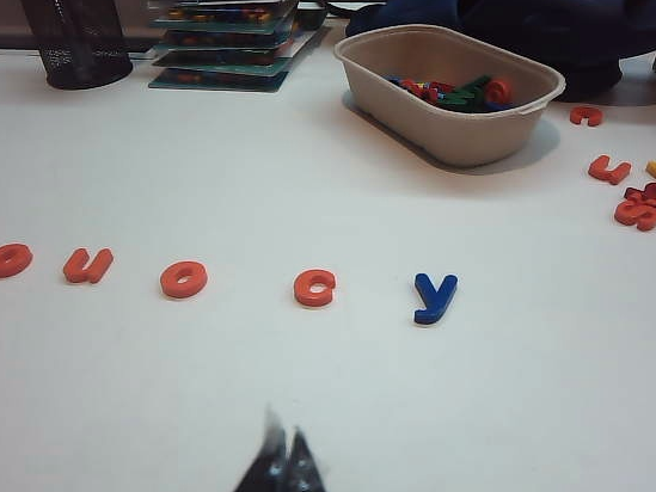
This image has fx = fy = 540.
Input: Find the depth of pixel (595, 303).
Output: 0.279 metres
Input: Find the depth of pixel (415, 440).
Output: 0.225 metres
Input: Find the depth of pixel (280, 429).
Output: 0.232 metres
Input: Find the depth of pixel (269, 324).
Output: 0.279 metres
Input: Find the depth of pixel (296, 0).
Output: 0.584 metres
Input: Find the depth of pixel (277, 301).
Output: 0.292 metres
